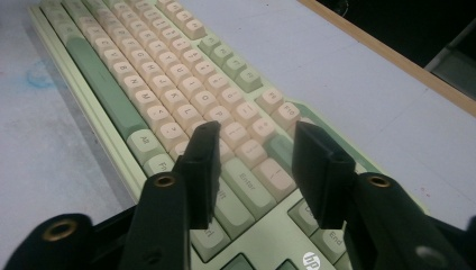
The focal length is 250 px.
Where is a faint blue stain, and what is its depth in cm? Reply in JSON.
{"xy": [38, 78], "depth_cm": 21.1}
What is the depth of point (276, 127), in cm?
18.9
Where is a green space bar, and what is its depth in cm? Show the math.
Location: (122, 114)
Endpoints: (95, 92), (113, 80)
Size in the image = sqrt((113 - 95)^2 + (92 - 80)^2) = 22 px
Real size: about 1.6 cm
Depth = focal length * real size / size in the image = 250 * 1.6 / 22 = 18.2 cm
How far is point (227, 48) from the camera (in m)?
0.226
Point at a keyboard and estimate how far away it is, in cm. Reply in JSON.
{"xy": [159, 79], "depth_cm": 19.6}
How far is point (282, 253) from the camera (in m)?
0.137
